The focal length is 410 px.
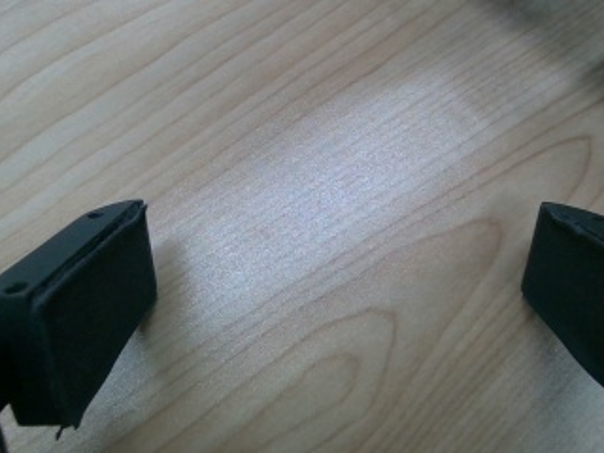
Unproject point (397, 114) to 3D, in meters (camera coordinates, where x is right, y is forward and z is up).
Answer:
(0.033, 0.141, 0.039)

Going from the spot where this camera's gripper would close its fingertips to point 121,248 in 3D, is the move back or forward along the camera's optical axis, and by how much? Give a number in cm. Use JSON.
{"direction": "back", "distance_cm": 2.8}

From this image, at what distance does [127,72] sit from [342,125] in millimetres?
80

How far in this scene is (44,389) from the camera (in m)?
0.066

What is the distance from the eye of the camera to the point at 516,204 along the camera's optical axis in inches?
5.13

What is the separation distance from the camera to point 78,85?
147 mm

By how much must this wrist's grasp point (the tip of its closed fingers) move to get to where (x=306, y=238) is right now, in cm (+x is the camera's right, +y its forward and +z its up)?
(-1.2, 1.7, -0.2)

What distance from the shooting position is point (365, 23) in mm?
154

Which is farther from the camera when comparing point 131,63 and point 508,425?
point 131,63

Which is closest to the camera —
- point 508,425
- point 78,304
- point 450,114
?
point 78,304

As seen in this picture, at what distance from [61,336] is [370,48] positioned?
13.5cm

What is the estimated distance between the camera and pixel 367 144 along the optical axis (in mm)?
138

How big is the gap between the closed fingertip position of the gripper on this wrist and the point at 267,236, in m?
0.030

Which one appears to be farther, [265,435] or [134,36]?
[134,36]

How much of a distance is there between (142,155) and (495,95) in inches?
4.90

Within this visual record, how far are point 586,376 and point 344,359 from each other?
6.9 cm

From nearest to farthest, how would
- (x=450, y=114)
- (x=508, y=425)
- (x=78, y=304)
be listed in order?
(x=78, y=304), (x=508, y=425), (x=450, y=114)

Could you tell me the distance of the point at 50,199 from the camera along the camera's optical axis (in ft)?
0.440

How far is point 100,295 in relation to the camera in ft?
0.255

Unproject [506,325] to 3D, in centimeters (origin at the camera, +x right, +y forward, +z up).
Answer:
(6.0, 11.9, -2.9)

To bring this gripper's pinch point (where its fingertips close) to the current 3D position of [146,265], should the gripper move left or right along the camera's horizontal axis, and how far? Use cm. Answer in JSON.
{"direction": "left", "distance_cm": 4.9}

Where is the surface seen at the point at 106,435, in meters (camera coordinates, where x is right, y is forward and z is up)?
(-0.053, 0.113, -0.057)

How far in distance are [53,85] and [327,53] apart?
9.9 cm

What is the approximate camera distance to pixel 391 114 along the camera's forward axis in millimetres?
141

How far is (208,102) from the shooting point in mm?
144

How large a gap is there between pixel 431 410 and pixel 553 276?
0.051 m

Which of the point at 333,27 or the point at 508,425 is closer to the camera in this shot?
the point at 508,425
